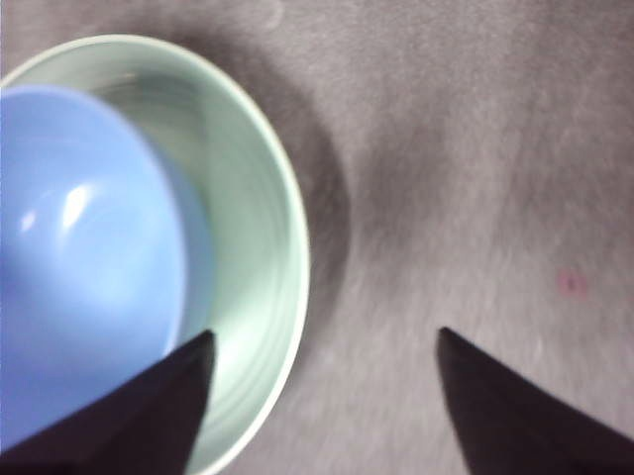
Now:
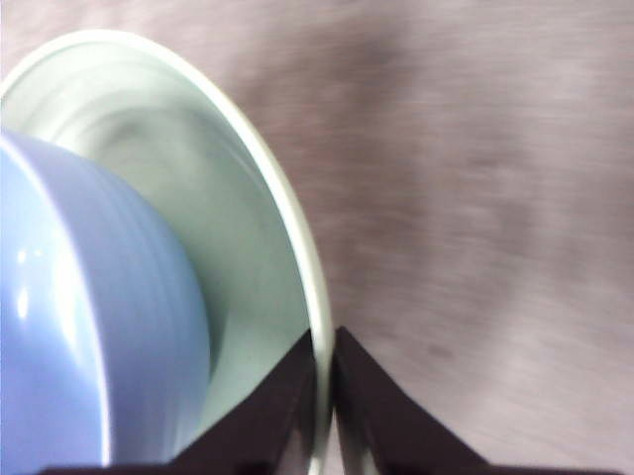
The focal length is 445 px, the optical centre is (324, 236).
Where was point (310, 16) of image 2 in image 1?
out of view
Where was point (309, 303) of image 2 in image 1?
moved
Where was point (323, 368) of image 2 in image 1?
moved
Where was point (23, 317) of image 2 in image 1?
out of view
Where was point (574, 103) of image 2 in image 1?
[273, 32]
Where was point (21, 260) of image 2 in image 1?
out of view
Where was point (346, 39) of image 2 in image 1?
out of view
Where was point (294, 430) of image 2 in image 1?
on the gripper
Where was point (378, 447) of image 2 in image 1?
on the gripper
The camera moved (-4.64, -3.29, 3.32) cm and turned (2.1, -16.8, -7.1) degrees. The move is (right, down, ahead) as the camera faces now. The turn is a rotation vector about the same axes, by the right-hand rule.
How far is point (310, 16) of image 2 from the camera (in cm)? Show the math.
In image 1: out of view, so can't triangulate
Depth by eye ≈ 24.3 cm
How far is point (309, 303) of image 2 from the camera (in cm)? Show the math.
In image 1: it moved, so can't triangulate
Depth by eye ≈ 10.7 cm
